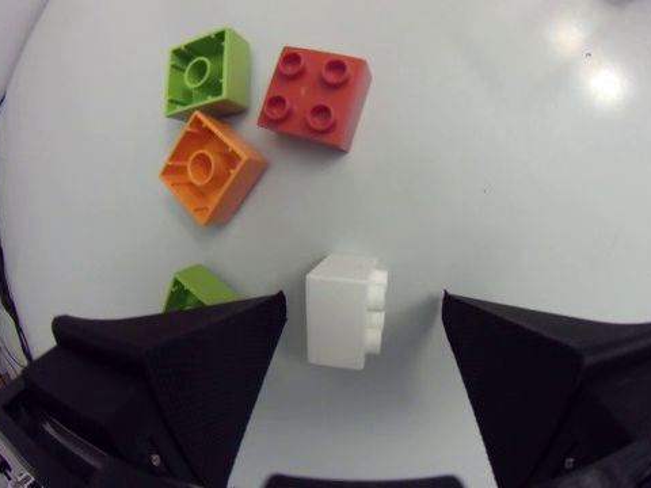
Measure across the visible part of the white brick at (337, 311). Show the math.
Real size ≈ 2.5 cm
Edges: (306, 309), (384, 314)
Apparent size = √((384 − 306)² + (314 − 309)²) = 78 px
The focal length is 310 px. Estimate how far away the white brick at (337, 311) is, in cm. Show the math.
Depth = focal length × real size / apparent size = 310 × 2.5 / 78 = 9.9 cm
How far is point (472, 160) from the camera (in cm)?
11.0
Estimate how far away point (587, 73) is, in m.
0.097
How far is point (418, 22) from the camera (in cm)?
10.5
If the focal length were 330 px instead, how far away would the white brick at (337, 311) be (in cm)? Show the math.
Depth = focal length × real size / apparent size = 330 × 2.5 / 78 = 10.6 cm
